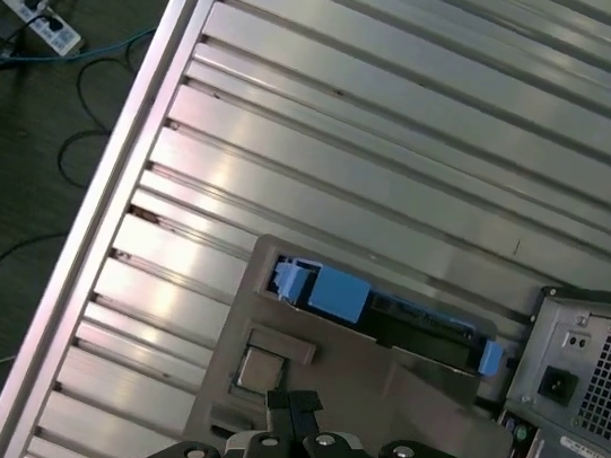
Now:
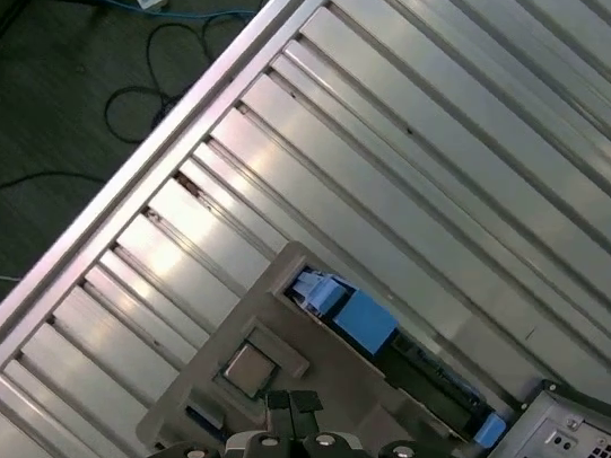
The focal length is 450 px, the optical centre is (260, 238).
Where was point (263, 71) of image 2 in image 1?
[181, 82]
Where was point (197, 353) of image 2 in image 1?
[206, 372]
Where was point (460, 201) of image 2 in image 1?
[409, 144]
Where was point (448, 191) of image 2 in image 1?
[395, 138]
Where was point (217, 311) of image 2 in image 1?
[212, 326]
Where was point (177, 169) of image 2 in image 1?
[130, 203]
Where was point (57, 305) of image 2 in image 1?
[57, 370]
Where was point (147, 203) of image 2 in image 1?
[111, 245]
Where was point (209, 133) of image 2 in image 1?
[148, 159]
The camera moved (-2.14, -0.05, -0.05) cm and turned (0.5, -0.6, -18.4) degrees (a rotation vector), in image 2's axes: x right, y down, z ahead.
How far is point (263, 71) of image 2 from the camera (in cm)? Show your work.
Same point in image 1: (181, 82)
Lens distortion: small
Corrected for the turn = (181, 82) rotated by (-0.5, 0.6, 18.4) degrees = (238, 70)
Disparity in x = 238 - 263 = -25 px
Pixels from centre = 238 - 260 = -22 px
Depth = (focal length * move right - pixels from centre * move ahead) / disparity = (450 * (-2.14) - (-22) * (-0.05)) / (-25) = (-963 - 1.1) / (-25) = -964.1 / (-25) = 38.6 cm
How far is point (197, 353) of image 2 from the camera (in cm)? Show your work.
Same point in image 1: (206, 372)
Lens distortion: small
Corrected for the turn = (206, 372) rotated by (-0.5, 0.6, 18.4) degrees = (170, 353)
Disparity in x = 170 - 197 = -27 px
Pixels from centre = 170 - 260 = -90 px
Depth = (focal length * move right - pixels from centre * move ahead) / disparity = (450 * (-2.14) - (-90) * (-0.05)) / (-27) = (-963 - 4.5) / (-27) = -967.5 / (-27) = 35.8 cm
